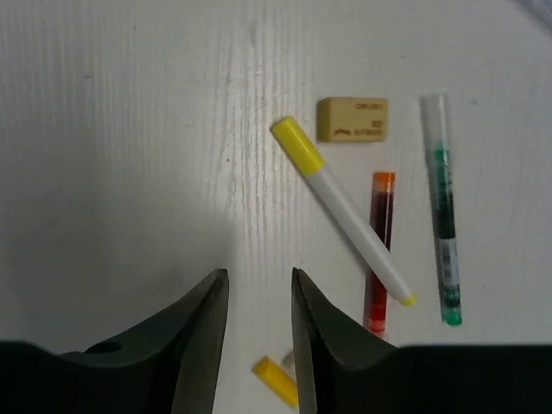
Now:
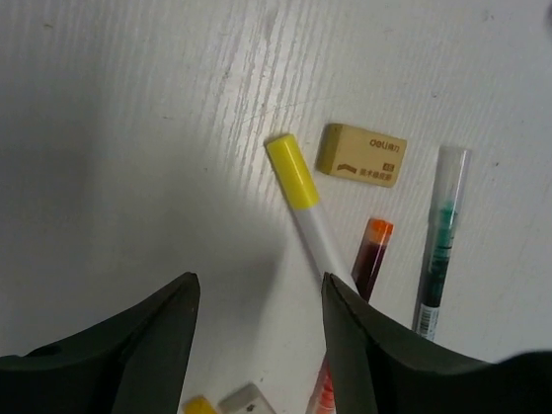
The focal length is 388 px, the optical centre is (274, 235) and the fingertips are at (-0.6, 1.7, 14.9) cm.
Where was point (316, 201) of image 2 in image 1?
[324, 166]
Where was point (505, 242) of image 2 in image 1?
[501, 167]
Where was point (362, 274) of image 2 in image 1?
[379, 221]
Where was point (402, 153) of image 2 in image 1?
[386, 109]
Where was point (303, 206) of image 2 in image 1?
[314, 172]
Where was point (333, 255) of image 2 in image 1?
[349, 209]
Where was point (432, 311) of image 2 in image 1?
[449, 243]
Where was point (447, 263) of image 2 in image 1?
[452, 196]
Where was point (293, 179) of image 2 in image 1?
[300, 151]
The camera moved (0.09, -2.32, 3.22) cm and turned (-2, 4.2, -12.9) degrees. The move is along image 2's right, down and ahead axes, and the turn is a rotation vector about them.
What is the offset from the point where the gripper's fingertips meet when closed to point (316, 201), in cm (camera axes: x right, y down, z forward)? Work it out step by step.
Match in image 1: (324, 166)
Lens distortion: small
With the camera's turn undone = (324, 166) rotated by (2, -4.2, 12.9) degrees = (311, 162)
Disparity in y = 162 − 201 = -39 px
Pixels from centre = 162 − 235 = -73 px
Depth = (focal length × move down − pixels from centre × move ahead) / disparity = (388 × (-2.32) − (-73) × 3.22) / (-39) = (-900.16 − (-235.06)) / (-39) = -665.1 / (-39) = 17.1 cm
Right of the camera = (x − centre x) × depth / focal length = (316 − 274) × 17.1 / 388 = 1.9 cm
Down from the camera = (y − centre y) × depth / focal length = (201 − 235) × 17.1 / 388 = -1.5 cm
Offset = (right, down, depth) − fingertips = (1.9, -1.5, 17.1) − (-0.6, 1.7, 14.9) = (2.5, -3.2, 2.2) cm
Between the fingers? no
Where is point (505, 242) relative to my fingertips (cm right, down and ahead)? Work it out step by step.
Match in image 1: (501, 167)
Lens distortion: small
With the camera's turn undone = (501, 167) rotated by (2, -4.2, 12.9) degrees = (476, 204)
Disparity in y = 204 − 242 = -38 px
Pixels from centre = 204 − 235 = -31 px
Depth = (focal length × move down − pixels from centre × move ahead) / disparity = (388 × (-2.32) − (-31) × 3.22) / (-38) = (-900.16 − (-99.82)) / (-38) = -800.34 / (-38) = 21.1 cm
Right of the camera = (x − centre x) × depth / focal length = (505 − 274) × 21.1 / 388 = 12.6 cm
Down from the camera = (y − centre y) × depth / focal length = (242 − 235) × 21.1 / 388 = 0.4 cm
Offset = (right, down, depth) − fingertips = (12.6, 0.4, 21.1) − (-0.6, 1.7, 14.9) = (13.2, -1.3, 6.2) cm
Between the fingers? no
